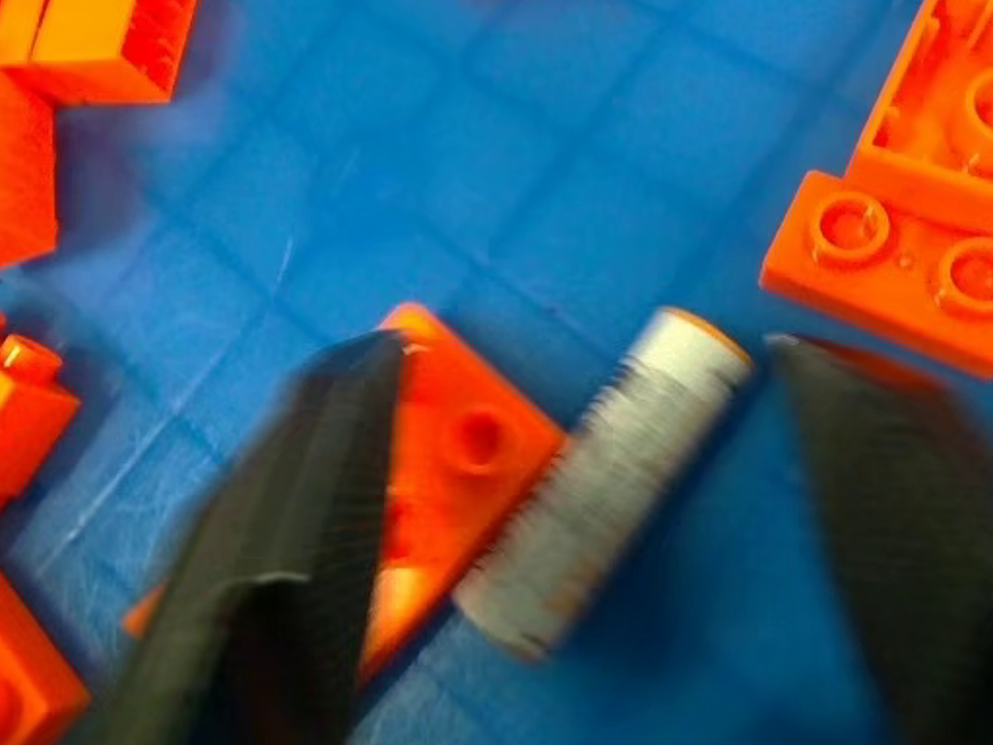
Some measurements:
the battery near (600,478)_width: 1.4 centimeters
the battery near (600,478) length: 5.0 centimeters
